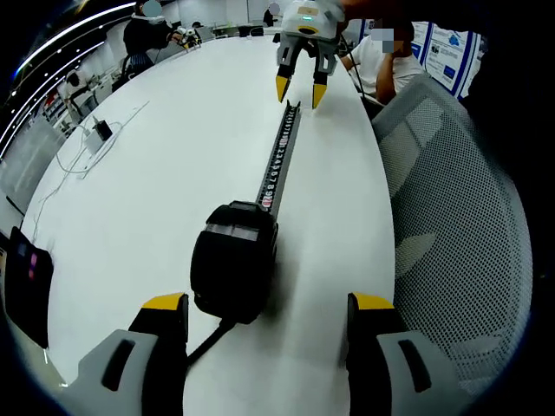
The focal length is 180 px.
Going by depth from the camera, is pixel x=175, y=146 the nearer one relative to pixel x=298, y=320?
=> nope
Going by depth from the camera, is pixel x=257, y=177 the nearer one relative to pixel x=225, y=141?
=> yep
Going by depth from the camera, is pixel x=412, y=307 the nearer one relative to pixel x=236, y=73?
=> yep
What's the distance to pixel x=322, y=318 from the camera position? Report lengths in cm. Just the number.
=> 14.7
